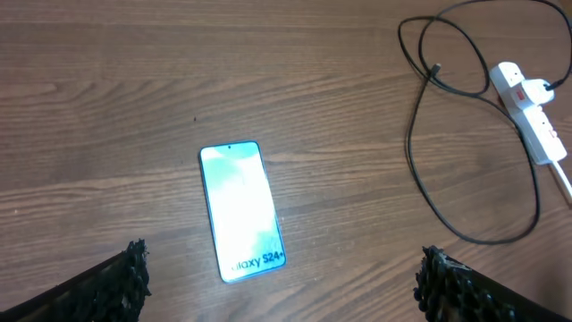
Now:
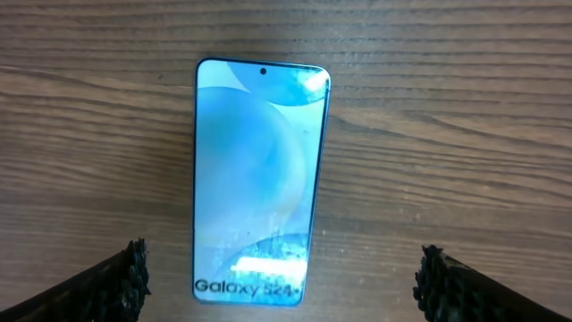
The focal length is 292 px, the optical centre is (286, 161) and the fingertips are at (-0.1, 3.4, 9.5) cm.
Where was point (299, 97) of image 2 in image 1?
[247, 154]
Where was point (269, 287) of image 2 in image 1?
[265, 256]
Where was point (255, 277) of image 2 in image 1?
[256, 253]
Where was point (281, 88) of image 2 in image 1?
[239, 153]
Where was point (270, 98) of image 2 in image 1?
[235, 158]
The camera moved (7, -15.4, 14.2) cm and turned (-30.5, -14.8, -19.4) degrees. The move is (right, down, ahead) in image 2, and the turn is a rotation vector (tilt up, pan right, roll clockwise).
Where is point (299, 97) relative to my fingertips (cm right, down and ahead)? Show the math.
Same point in image 1: (247, 154)
Lens distortion: small
Without the rotation = (247, 154) rotated by (30.5, 14.8, 19.4) degrees = (359, -20)
Parallax in y = -20 - 97 = -117 px
Pixels from centre = -20 - 161 = -181 px
Depth = (focal length × move down - pixels from centre × move ahead) / parallax = (292 × (-15.4) - (-181) × 14.2) / (-117) = (-4496.8 - (-2570.2)) / (-117) = -1926.6 / (-117) = 16.5 cm
Right of the camera = (x - centre x) × depth / focal length = (299 - 286) × 16.5 / 292 = 0.7 cm
Down from the camera = (y - centre y) × depth / focal length = (97 - 161) × 16.5 / 292 = -3.6 cm
Offset = (right, down, depth) - fingertips = (0.7, -3.6, 16.5) - (-0.1, 3.4, 9.5) = (0.8, -7.0, 7.0) cm
Is that point where the fingertips would close? no
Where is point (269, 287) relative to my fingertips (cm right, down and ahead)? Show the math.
Same point in image 1: (265, 256)
Lens distortion: small
Without the rotation = (265, 256) rotated by (30.5, 14.8, 19.4) degrees = (338, 99)
Parallax in y = 99 - 287 = -188 px
Pixels from centre = 99 - 161 = -62 px
Depth = (focal length × move down - pixels from centre × move ahead) / parallax = (292 × (-15.4) - (-62) × 14.2) / (-188) = (-4496.8 - (-880.4)) / (-188) = -3616.4 / (-188) = 19.2 cm
Right of the camera = (x - centre x) × depth / focal length = (269 - 286) × 19.2 / 292 = -1.1 cm
Down from the camera = (y - centre y) × depth / focal length = (287 - 161) × 19.2 / 292 = 8.3 cm
Offset = (right, down, depth) - fingertips = (-1.1, 8.3, 19.2) - (-0.1, 3.4, 9.5) = (-1.0, 4.9, 9.7) cm
Is that point where the fingertips would close? no
